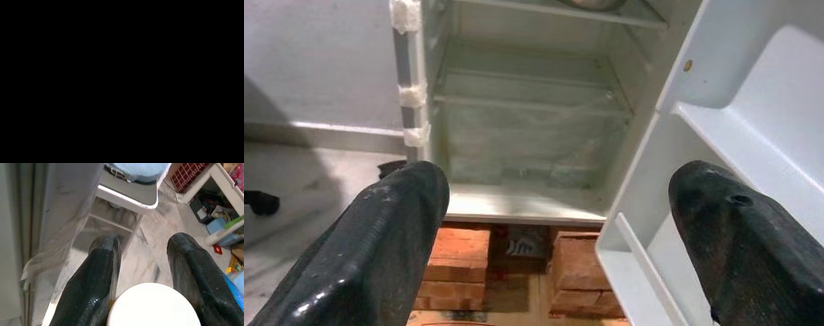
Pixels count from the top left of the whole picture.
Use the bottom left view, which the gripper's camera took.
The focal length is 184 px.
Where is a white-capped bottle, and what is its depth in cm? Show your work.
Position in the image: (155, 314)
Edge pixels: (109, 312), (195, 312)
Apparent size = 195 - 109 = 86 px
Real size ~ 2.7 cm
Depth = focal length * real size / apparent size = 184 * 2.7 / 86 = 5.8 cm
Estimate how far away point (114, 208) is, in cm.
113.6
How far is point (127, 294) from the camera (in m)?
0.063
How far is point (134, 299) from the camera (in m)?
0.061
